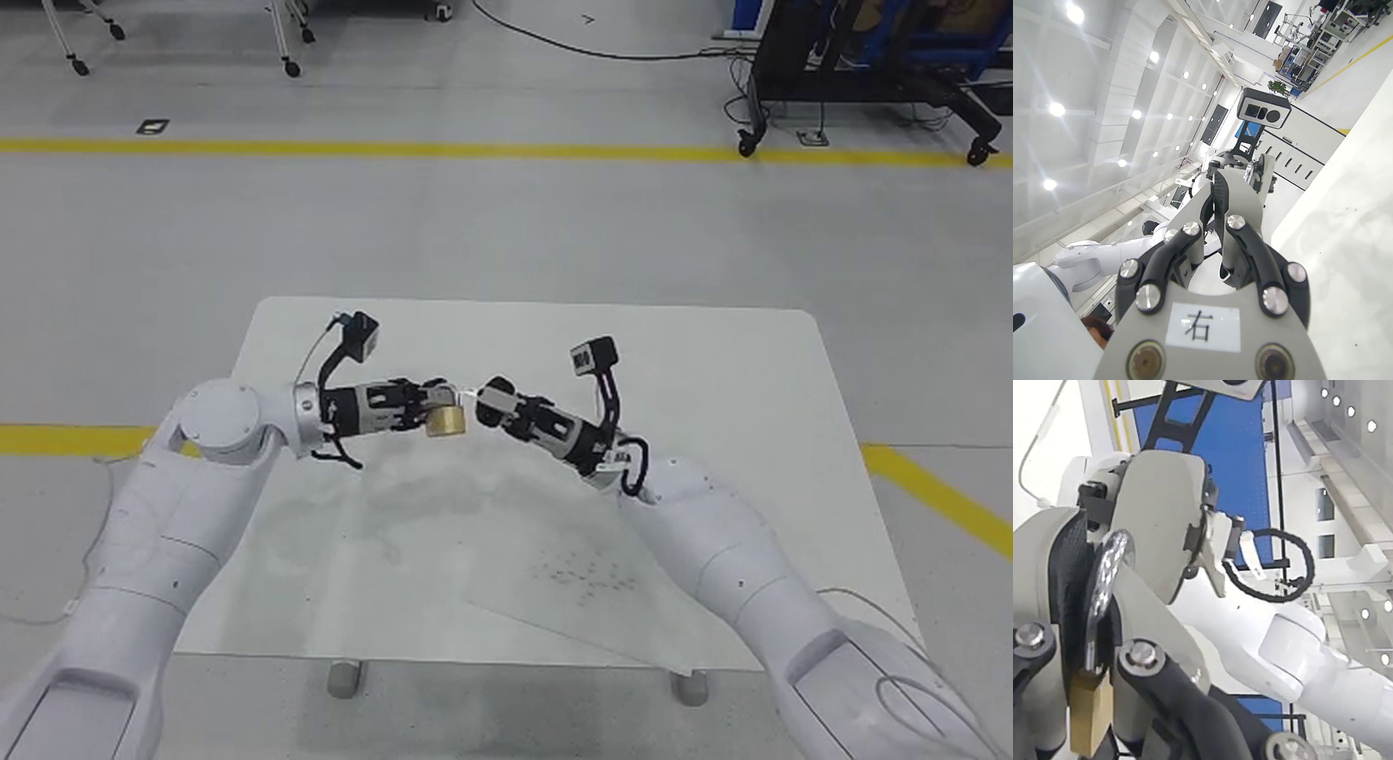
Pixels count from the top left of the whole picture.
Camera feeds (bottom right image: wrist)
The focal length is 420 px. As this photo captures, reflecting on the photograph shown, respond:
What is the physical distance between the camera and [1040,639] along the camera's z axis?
0.282 ft

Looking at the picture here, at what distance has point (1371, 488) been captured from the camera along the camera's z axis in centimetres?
640.4

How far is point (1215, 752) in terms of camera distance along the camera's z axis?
0.244 feet

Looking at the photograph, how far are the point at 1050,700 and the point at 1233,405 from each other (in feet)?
10.638

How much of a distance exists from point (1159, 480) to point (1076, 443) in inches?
21.22

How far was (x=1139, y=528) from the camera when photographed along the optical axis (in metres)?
0.161

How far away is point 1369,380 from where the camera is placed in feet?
20.265

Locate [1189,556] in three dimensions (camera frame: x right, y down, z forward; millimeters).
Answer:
(-5, -5, 152)

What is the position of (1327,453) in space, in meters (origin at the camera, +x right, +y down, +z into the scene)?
(1.776, -1.711, 6.572)

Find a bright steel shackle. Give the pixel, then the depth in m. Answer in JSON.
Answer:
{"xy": [1108, 576], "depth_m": 0.113}

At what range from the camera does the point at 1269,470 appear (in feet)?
11.644

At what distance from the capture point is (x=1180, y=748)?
7.9 centimetres

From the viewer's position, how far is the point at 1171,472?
157 millimetres
